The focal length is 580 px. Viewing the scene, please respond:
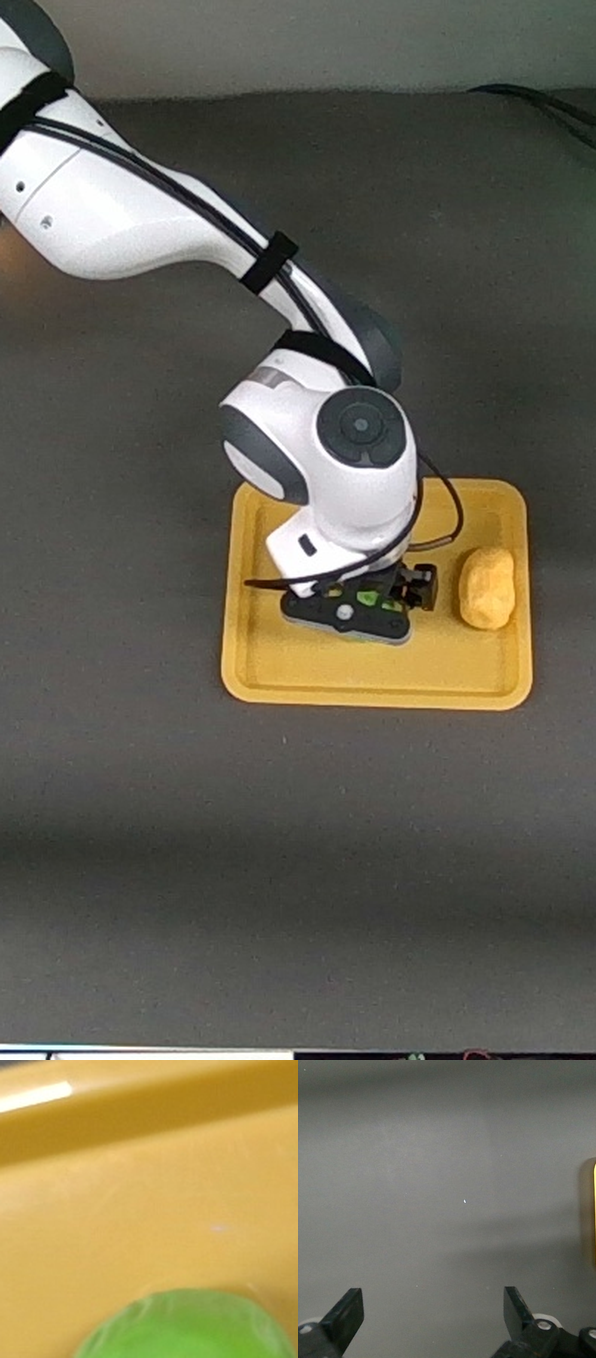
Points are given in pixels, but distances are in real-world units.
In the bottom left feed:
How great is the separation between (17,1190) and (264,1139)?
0.086 metres

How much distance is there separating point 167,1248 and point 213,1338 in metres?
0.064

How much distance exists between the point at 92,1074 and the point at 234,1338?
9.1 cm

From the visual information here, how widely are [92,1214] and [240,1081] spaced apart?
6.6cm

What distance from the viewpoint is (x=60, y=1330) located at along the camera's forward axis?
19.9 centimetres

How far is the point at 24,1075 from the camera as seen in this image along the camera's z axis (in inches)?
7.05

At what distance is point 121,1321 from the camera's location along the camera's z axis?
0.481ft

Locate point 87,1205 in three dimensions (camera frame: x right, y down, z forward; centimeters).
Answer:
(-2.1, -0.1, 19.9)

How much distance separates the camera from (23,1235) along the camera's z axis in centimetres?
20.2

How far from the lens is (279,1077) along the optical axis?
0.180 metres

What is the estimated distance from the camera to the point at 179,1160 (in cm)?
19.5

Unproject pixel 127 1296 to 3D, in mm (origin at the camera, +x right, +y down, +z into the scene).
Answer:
(-7, 30, 196)

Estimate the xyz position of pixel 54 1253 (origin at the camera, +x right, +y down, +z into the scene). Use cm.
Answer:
(-3.2, 1.5, 20.0)

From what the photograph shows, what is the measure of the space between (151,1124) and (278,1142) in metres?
0.043

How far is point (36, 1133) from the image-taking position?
0.190 metres

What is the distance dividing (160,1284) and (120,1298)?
1.5 cm

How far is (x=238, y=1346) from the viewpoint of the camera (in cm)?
13.3

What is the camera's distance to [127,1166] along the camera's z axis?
197mm
